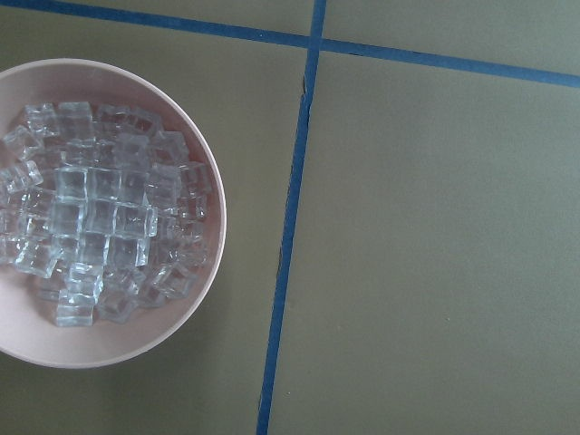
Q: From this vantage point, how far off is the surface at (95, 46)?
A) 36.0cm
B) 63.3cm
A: A
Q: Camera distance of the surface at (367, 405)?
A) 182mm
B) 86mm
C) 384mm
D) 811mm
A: C
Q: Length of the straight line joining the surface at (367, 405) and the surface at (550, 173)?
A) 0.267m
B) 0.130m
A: A
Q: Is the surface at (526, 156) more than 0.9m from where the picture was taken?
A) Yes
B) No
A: B
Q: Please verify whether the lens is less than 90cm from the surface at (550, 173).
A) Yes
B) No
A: A
